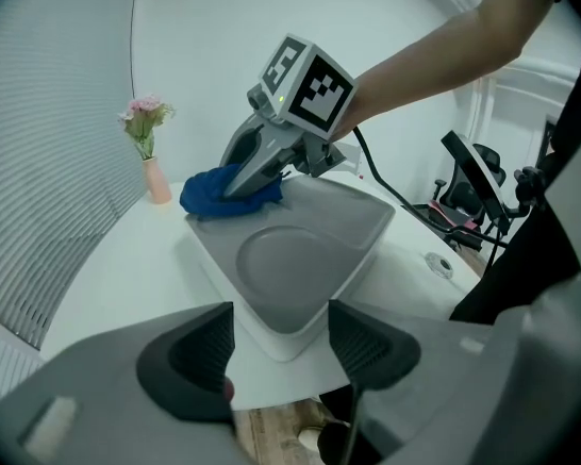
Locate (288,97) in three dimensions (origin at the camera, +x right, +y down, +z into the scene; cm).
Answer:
(0.0, -10.2, 9.8)

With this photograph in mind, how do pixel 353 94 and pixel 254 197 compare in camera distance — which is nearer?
pixel 353 94

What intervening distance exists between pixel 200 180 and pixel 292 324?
0.179 metres

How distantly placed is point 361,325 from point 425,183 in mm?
2453

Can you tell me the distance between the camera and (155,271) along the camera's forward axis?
0.683 ft

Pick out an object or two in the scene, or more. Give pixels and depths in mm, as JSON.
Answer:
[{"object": "cloth", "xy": [216, 192], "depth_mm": 176}]

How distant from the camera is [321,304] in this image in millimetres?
128

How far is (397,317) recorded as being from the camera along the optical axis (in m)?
0.074

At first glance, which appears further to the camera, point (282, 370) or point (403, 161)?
point (403, 161)

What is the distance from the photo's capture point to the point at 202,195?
0.561 ft

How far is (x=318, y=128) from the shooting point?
0.126 m

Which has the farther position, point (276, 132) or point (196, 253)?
point (196, 253)

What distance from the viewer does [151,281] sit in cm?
19.4

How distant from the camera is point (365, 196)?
0.826ft

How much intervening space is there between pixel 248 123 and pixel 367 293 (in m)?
0.286

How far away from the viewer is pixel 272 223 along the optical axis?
0.187 m

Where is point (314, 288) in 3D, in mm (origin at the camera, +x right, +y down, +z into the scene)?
(20, 46, 128)

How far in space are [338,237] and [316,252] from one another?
3.6 centimetres
